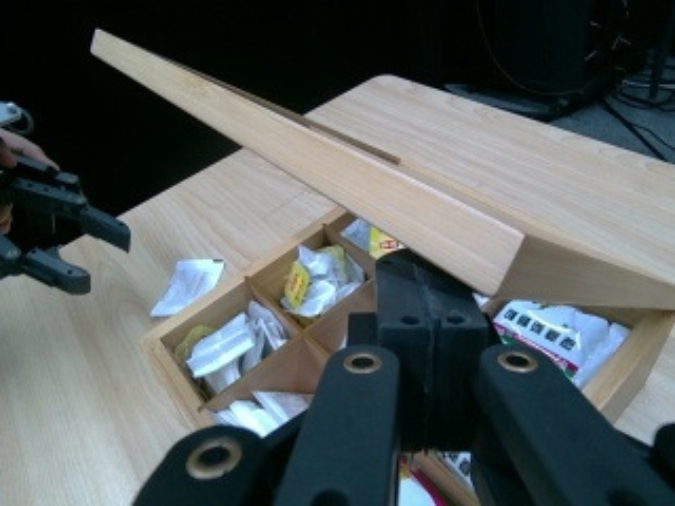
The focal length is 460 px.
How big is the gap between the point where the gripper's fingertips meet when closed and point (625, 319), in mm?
194

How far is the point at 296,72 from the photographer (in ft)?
3.985

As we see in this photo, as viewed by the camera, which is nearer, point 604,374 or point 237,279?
point 604,374

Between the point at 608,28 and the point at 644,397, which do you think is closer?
the point at 644,397

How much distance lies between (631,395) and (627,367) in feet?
0.203

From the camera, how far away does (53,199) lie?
35.7 cm

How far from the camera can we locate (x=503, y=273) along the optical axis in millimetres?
74

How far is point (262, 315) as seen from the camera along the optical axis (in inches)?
12.36

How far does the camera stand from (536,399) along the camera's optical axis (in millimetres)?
60

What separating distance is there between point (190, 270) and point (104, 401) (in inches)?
5.35

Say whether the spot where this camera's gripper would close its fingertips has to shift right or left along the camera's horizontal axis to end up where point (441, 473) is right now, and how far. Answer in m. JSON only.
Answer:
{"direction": "right", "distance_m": 0.031}

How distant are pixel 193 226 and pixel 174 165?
68.6 cm

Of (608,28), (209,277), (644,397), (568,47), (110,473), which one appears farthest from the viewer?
(608,28)

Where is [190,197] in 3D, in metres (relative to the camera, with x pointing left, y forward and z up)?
(0.171, 0.554, 0.066)

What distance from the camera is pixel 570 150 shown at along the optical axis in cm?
46.4

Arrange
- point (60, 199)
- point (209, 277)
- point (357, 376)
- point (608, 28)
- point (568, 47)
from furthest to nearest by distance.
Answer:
point (608, 28)
point (568, 47)
point (209, 277)
point (60, 199)
point (357, 376)

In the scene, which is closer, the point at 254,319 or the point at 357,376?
the point at 357,376

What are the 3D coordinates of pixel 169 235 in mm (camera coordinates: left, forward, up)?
(179, 509, 19)

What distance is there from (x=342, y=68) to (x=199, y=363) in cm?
117.4

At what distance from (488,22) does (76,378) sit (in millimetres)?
1673

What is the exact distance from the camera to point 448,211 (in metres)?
0.081

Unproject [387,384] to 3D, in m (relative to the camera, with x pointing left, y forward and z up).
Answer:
(-0.007, 0.064, -0.019)

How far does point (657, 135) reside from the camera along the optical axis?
150.0cm

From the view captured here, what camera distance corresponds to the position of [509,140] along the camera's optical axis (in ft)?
1.644

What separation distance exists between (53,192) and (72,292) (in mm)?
81

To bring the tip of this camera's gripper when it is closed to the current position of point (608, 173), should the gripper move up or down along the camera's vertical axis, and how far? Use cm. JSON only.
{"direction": "up", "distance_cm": 8.4}

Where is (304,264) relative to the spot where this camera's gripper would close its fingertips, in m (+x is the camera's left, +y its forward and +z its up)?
(0.041, 0.217, -0.002)
